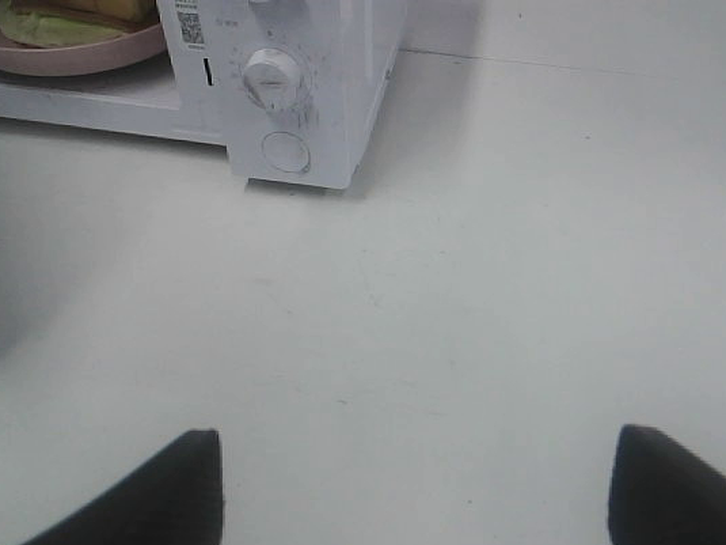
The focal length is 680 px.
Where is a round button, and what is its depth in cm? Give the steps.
Location: (287, 152)
Endpoints: (263, 152), (308, 152)
Span in the image = 308 - 263 = 45 px
Real span ≈ 3.4 cm
Depth = focal length × real span / span in the image = 680 × 3.4 / 45 = 51.4 cm
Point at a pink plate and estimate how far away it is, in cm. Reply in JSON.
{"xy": [6, 55], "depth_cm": 51.4}
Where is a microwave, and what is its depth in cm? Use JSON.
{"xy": [274, 80], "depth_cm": 44.0}
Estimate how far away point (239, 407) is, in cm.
41.0
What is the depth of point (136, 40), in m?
0.530
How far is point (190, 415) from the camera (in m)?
0.405
